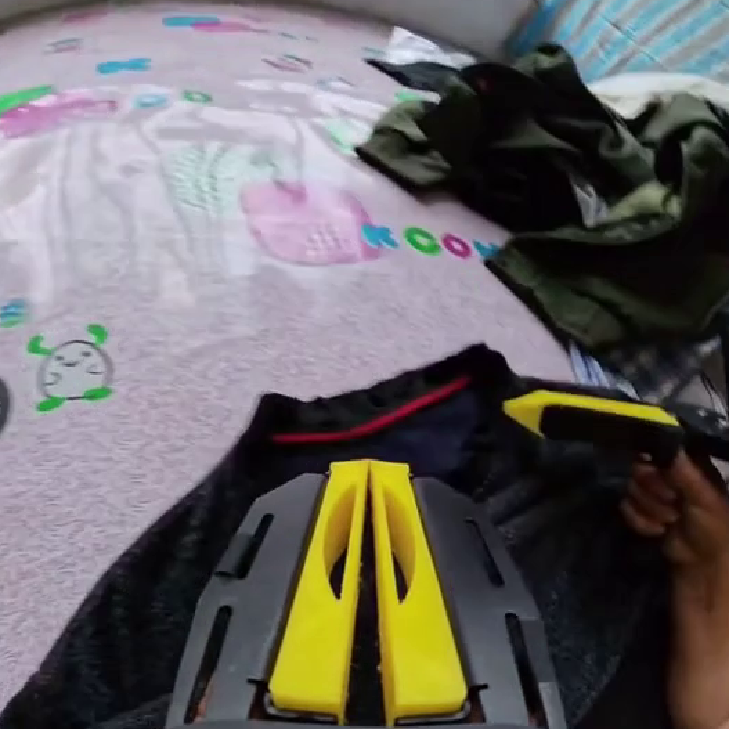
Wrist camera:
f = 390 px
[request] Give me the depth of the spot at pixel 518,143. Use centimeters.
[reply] 39.8 cm.
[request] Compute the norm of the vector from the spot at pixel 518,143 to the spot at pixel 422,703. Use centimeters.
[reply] 49.6 cm.
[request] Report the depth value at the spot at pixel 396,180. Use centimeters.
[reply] 40.6 cm.
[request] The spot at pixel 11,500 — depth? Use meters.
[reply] 0.139 m.
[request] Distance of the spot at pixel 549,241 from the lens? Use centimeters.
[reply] 37.1 cm.
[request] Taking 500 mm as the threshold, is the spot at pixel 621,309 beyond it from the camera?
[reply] No.
